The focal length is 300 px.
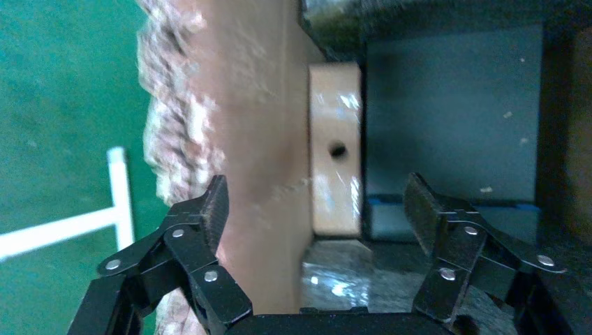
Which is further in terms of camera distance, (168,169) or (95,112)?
(95,112)

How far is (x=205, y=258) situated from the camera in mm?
98

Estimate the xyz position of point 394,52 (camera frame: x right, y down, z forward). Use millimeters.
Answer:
(107, -130, 331)

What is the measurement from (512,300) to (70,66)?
48.5 cm

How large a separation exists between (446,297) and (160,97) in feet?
0.514

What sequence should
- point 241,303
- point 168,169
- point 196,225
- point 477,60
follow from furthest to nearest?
point 477,60 > point 168,169 > point 196,225 > point 241,303

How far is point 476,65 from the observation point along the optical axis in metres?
0.314

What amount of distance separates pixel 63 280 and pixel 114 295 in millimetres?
435

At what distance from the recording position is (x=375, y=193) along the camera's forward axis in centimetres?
36.1

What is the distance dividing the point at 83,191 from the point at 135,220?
83 millimetres

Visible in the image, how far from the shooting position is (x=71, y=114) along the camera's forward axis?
0.391 meters

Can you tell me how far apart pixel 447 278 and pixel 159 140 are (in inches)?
5.81

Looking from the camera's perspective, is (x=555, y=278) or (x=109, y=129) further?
(x=109, y=129)

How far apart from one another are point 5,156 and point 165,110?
1.374 feet

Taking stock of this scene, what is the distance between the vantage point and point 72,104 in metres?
0.388

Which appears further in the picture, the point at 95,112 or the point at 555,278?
the point at 95,112

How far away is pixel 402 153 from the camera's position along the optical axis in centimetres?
34.6

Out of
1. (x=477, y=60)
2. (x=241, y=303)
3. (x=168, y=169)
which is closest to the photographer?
(x=241, y=303)

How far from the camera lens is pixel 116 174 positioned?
397 mm

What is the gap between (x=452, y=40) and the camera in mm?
315

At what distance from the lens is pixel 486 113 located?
31.8cm

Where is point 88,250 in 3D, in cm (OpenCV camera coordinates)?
(-28.3, 10.8, 40.9)

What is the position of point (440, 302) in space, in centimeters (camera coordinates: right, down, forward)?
(3.8, 3.4, 7.9)
